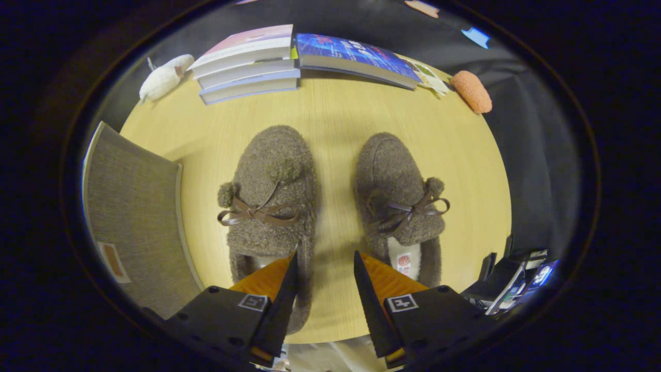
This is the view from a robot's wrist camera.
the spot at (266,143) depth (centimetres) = 14.3
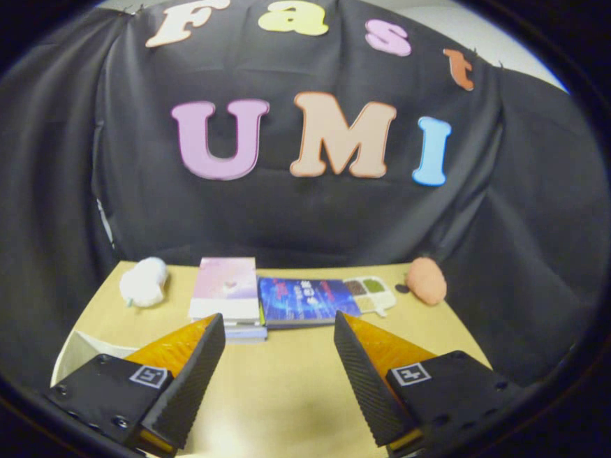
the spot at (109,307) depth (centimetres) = 44.8
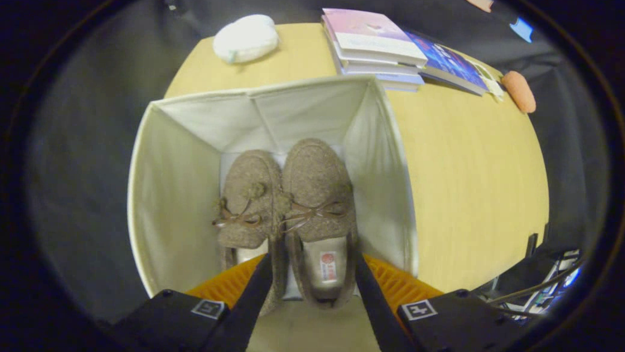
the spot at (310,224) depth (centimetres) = 20.9
